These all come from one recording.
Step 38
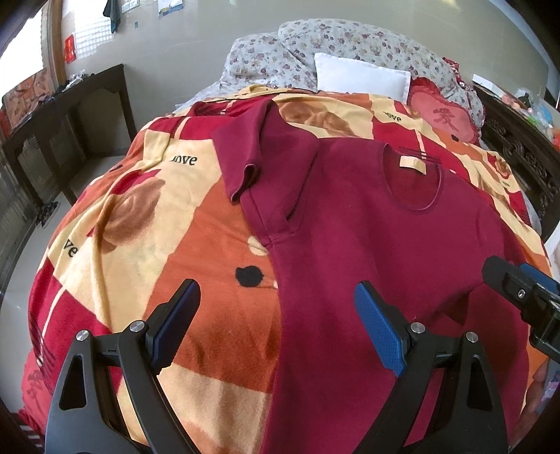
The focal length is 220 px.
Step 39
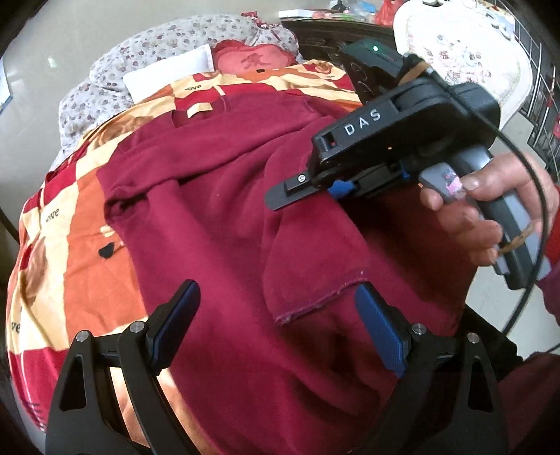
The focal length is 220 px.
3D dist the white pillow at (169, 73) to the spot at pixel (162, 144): 68.2 centimeters
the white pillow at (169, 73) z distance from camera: 63.8 centimeters
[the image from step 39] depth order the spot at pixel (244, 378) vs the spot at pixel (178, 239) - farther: the spot at pixel (178, 239)
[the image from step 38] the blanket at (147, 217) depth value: 23.3 centimeters
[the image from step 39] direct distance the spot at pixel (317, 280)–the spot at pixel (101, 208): 32.7 centimeters
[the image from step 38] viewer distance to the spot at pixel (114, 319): 15.6 centimeters
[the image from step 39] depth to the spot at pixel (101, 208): 25.4 centimeters
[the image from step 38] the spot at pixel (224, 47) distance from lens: 88.9 centimeters
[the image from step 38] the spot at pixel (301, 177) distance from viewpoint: 24.9 centimeters
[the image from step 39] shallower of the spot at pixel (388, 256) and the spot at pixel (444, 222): the spot at pixel (444, 222)
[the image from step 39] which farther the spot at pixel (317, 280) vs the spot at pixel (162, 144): the spot at pixel (162, 144)
